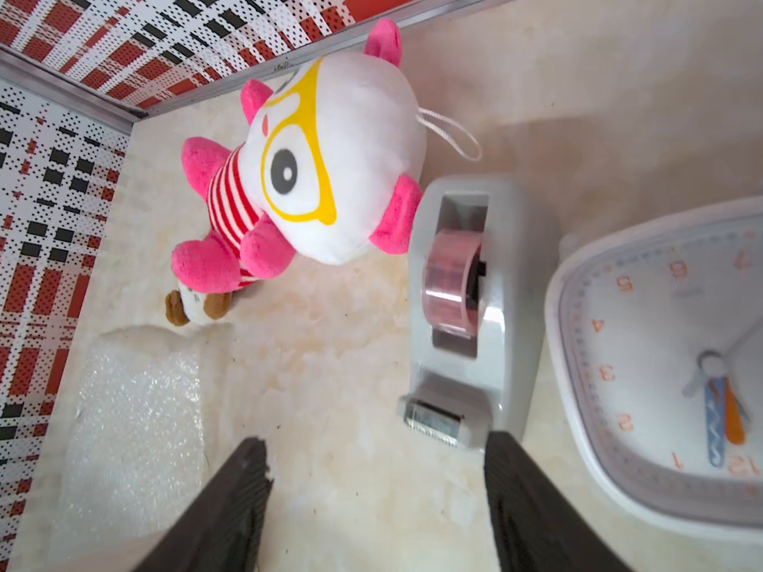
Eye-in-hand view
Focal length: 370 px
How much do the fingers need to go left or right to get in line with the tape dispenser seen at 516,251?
5.9 cm to the right, approximately.
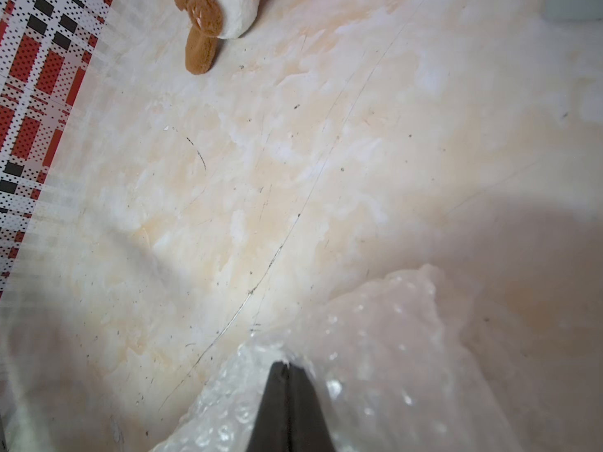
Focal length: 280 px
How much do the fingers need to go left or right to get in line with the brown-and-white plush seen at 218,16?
5.2 cm to the left, approximately.
